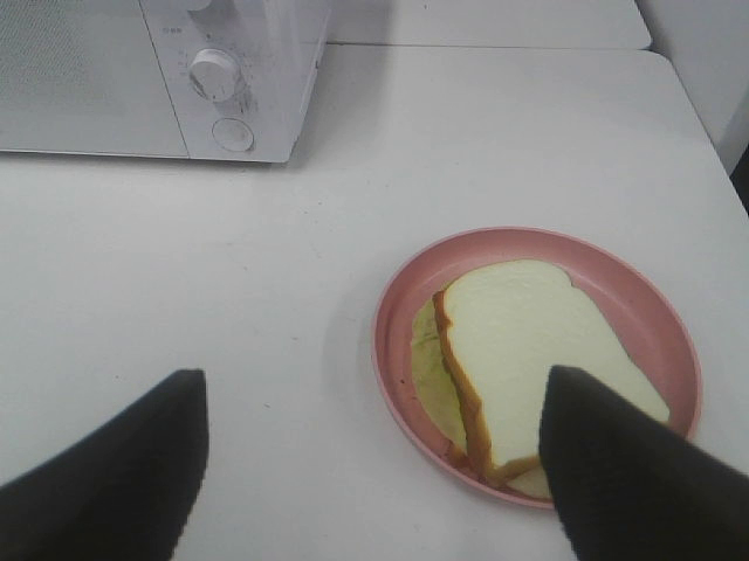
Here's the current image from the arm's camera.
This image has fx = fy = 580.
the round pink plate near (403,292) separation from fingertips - 30.3 cm
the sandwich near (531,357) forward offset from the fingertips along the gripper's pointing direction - 20.1 cm
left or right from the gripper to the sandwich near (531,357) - Right
